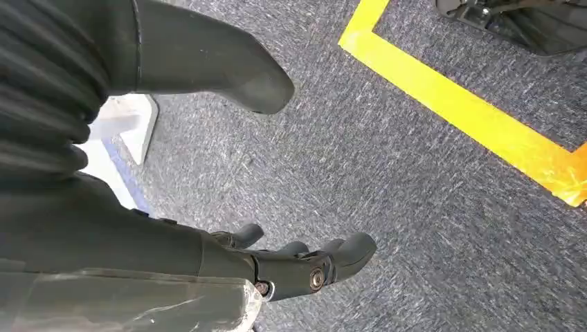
camera depth of pixel (527, 79) (m) ... 0.470
pixel (508, 209) distance from pixel (423, 151) (m) ... 0.172
pixel (269, 169) depth from viewpoint (m) ... 0.864
pixel (498, 306) depth (from camera) (m) ... 0.526
